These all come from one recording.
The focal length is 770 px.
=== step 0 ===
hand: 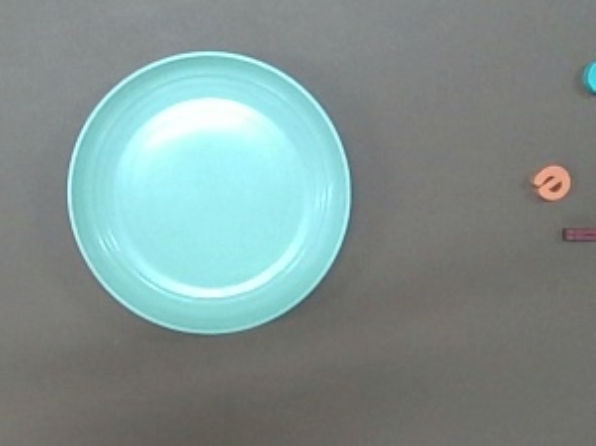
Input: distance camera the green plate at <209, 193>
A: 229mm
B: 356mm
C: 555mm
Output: C
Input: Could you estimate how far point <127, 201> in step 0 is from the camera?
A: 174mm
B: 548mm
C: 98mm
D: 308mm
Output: B
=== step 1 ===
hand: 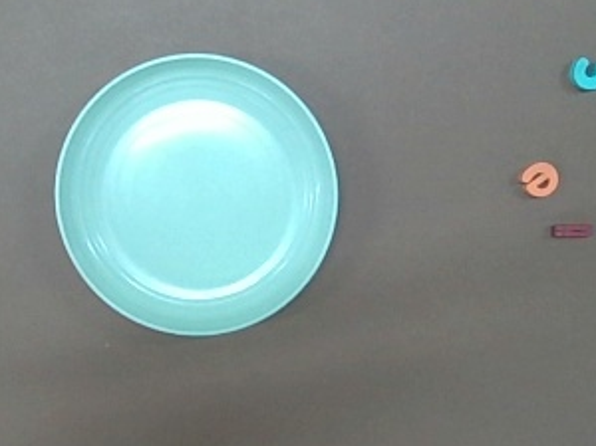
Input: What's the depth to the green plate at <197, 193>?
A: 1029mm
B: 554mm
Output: B
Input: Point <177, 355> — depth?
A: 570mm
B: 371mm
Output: A
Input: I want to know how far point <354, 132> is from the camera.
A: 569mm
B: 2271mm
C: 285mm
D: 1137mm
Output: A
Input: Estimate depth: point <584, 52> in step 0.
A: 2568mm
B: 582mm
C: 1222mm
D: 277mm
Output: B
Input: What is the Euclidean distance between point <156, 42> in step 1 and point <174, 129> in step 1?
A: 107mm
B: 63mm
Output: B
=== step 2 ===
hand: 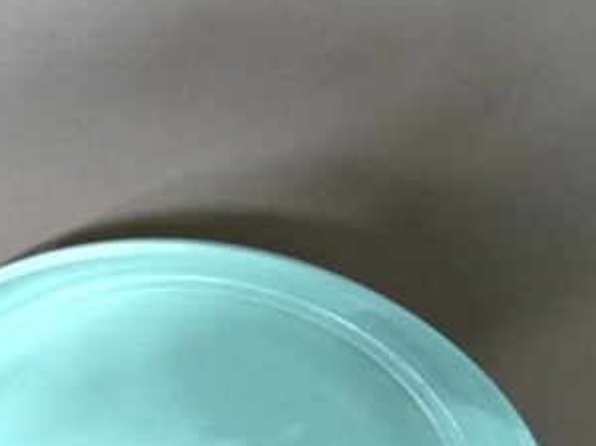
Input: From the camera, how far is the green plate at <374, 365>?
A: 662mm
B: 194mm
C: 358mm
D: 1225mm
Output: B
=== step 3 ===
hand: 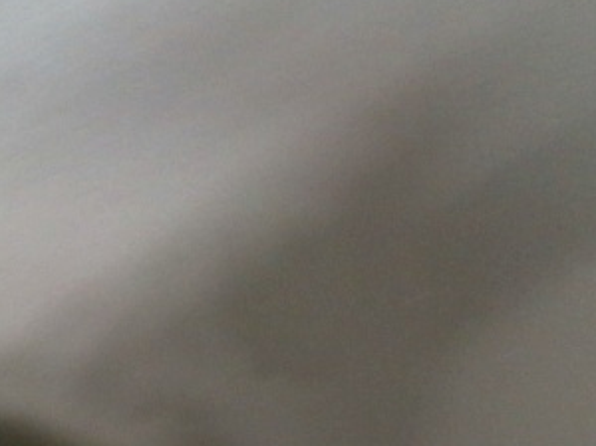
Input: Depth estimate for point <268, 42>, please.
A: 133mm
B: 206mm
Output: B
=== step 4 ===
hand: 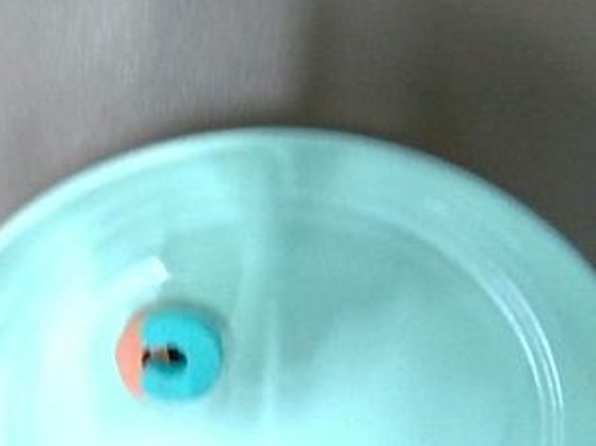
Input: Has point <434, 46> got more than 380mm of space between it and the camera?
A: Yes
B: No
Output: B
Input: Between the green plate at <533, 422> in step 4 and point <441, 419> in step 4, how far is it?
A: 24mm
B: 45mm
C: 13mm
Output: A
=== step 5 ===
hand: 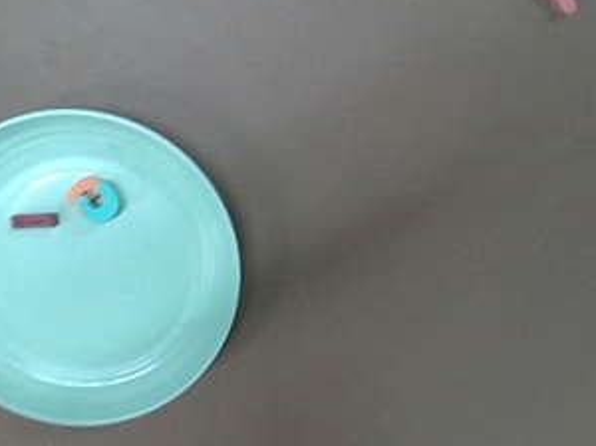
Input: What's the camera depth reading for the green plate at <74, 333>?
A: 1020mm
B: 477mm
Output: B
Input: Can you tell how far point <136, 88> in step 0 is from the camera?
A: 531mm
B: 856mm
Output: A
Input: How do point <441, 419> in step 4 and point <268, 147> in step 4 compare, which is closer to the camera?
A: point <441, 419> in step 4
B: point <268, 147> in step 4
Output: B
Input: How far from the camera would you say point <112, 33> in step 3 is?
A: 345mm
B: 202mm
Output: B
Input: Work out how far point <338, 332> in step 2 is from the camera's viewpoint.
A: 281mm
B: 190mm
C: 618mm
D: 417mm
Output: B
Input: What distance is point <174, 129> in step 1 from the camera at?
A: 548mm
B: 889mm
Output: A
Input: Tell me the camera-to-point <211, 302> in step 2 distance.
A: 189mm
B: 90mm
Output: A
